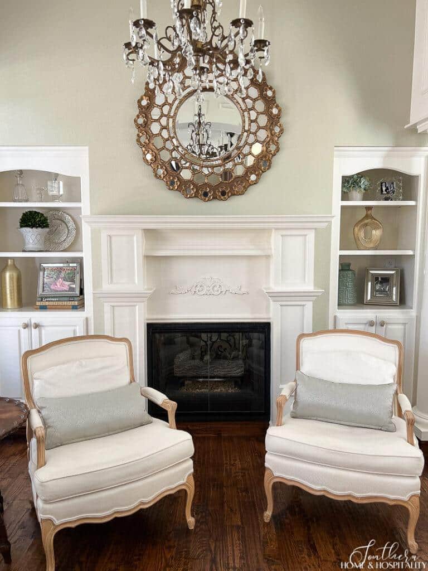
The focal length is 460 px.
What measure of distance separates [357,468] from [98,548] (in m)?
1.32

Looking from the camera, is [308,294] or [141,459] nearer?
[141,459]

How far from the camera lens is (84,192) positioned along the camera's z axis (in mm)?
3377

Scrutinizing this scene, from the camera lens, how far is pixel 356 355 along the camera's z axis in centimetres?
275

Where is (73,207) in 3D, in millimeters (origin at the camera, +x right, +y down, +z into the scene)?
(-1125, -621, 3654)

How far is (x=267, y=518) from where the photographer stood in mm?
2418

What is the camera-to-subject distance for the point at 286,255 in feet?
10.8

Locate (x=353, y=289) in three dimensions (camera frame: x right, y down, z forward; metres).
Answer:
(1.11, 0.03, 3.67)

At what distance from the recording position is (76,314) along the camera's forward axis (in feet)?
11.3

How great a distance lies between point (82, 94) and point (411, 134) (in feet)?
7.89

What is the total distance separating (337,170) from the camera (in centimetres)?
341

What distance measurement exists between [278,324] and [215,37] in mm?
2086

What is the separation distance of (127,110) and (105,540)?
8.96ft

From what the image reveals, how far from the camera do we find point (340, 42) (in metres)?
3.26

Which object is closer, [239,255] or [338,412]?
[338,412]

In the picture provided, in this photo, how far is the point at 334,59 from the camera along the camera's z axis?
10.8 ft

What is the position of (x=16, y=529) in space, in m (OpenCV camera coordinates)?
(-1.02, 1.26, 2.37)

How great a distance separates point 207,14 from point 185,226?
1511mm

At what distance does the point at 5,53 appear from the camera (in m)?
3.24

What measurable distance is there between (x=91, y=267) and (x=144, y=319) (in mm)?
577

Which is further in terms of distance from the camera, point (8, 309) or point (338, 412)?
point (8, 309)
